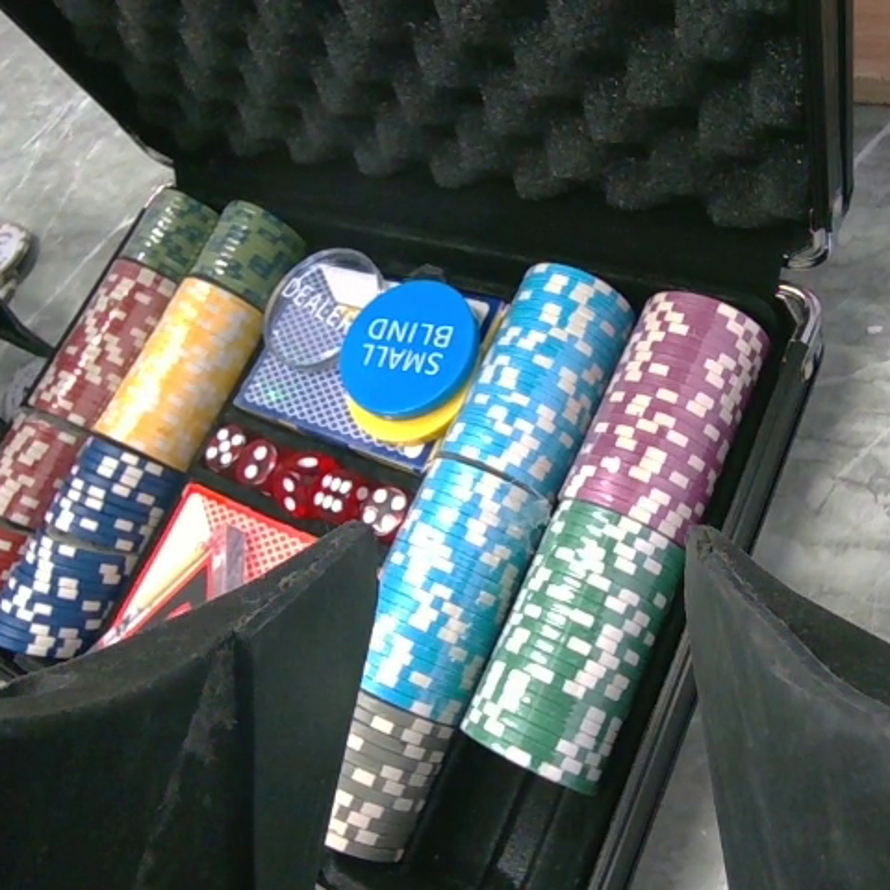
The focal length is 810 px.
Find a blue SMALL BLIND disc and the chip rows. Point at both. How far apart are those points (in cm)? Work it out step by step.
Blue SMALL BLIND disc: at (408, 347), depth ≈ 26.6 cm
Chip rows: at (490, 538), depth ≈ 22.7 cm
Difference in the image plane ≈ 6.6 cm
Depth difference = 26.6 - 22.7 = 3.9 cm
Distance = √(difference in the image plane² + depth difference²) = √(6.6² + 3.9²) = 7.7 cm
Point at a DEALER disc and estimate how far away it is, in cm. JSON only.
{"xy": [314, 297], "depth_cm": 30.0}
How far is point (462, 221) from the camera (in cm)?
28.1
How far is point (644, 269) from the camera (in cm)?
24.8
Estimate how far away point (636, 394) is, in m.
0.22
